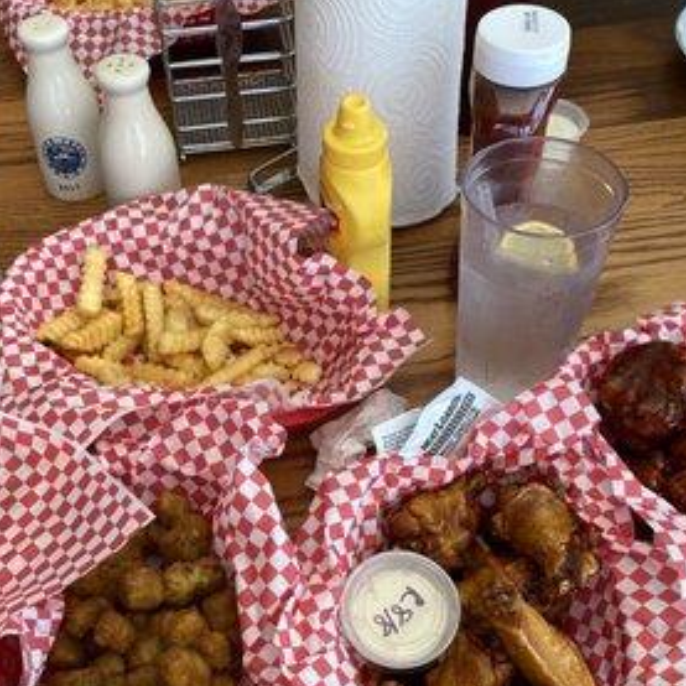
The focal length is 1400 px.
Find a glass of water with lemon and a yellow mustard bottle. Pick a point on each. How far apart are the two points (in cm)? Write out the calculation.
Glass of water with lemon: pixel (531, 256), depth ≈ 75.9 cm
Yellow mustard bottle: pixel (360, 191), depth ≈ 78.8 cm
Difference in the image plane ≈ 10.0 cm
Depth difference = 78.8 − 75.9 = 2.9 cm
Straight-line distance = √(difference in the image plane² + depth difference²) = √(10.0² + 2.9²) = 10.4 cm
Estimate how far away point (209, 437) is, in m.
0.759
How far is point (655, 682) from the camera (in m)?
0.670
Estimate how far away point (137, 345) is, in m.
0.845
